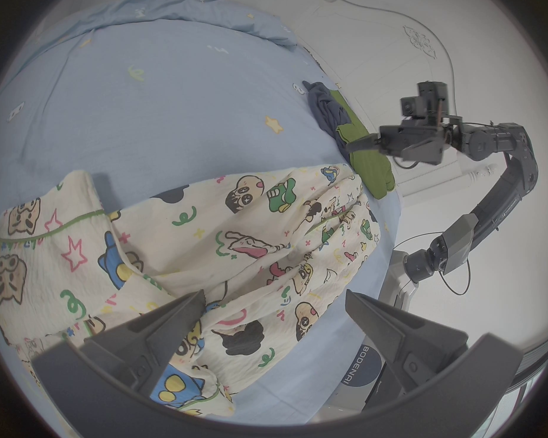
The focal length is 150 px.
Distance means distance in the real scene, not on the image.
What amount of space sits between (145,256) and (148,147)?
0.105 meters

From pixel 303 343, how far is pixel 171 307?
0.168 m

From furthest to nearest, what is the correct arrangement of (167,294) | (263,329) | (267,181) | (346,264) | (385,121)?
1. (385,121)
2. (346,264)
3. (267,181)
4. (263,329)
5. (167,294)

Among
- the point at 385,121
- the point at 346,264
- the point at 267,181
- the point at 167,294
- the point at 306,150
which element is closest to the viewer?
the point at 167,294

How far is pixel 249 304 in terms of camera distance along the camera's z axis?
3.90 inches

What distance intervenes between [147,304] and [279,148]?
235mm

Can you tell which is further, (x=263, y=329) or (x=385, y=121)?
(x=385, y=121)

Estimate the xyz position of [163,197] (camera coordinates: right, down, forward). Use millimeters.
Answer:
(-88, -17, 106)

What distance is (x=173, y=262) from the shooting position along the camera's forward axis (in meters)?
0.099

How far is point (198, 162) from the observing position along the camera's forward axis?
144 millimetres

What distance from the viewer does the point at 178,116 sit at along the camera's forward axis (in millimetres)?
140

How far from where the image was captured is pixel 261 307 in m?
0.106

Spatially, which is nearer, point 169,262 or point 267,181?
point 169,262

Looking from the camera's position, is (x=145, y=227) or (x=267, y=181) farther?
(x=267, y=181)

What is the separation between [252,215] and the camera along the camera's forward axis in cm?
14.9

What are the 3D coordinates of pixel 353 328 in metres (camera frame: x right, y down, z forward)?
(0.132, 0.183, 0.204)

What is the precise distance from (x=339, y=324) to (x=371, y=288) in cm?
13.3

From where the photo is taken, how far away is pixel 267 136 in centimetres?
21.3

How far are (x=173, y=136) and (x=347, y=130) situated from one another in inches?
14.70

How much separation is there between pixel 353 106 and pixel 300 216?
868mm

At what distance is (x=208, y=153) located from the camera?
152mm

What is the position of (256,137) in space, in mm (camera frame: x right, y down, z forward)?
(-25, -115, 199)

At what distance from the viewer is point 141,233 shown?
0.295 ft
